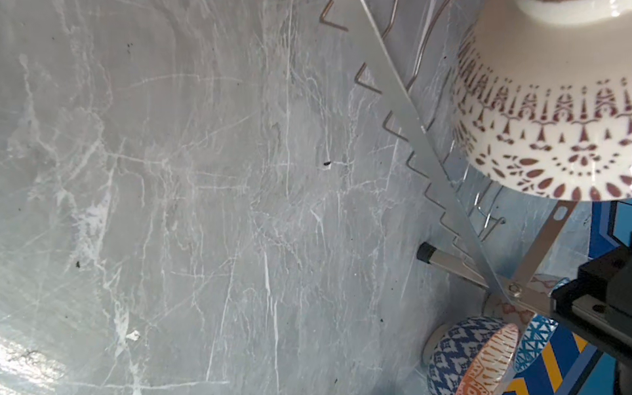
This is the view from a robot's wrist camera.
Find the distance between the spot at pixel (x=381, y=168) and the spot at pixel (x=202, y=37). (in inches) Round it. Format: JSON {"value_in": 7}
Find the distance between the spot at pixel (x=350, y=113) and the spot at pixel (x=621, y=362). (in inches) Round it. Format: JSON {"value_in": 7}
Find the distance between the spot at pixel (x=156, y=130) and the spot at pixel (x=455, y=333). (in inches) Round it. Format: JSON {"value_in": 15}
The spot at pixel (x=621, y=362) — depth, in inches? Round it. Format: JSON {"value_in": 8}
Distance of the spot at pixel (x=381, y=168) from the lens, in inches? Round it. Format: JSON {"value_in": 13}
